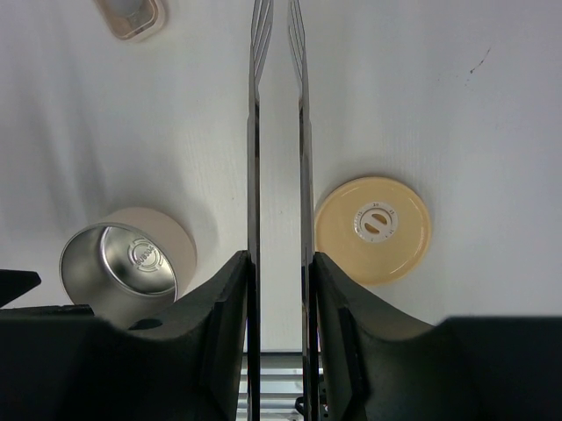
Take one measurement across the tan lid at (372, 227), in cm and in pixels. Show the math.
Actual span: about 11.3 cm
Endpoints: (332, 193), (417, 264)
Span in pixels = sqrt((417 - 332)^2 + (264 - 193)^2) = 111 px
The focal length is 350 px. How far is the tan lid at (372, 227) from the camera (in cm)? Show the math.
Depth = focal length * actual span / span in pixels = 350 * 11.3 / 111 = 35.6 cm
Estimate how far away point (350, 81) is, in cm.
30.7
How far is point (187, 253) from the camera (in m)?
0.356
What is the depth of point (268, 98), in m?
0.317
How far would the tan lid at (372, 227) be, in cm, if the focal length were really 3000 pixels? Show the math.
Depth = focal length * actual span / span in pixels = 3000 * 11.3 / 111 = 305.4 cm
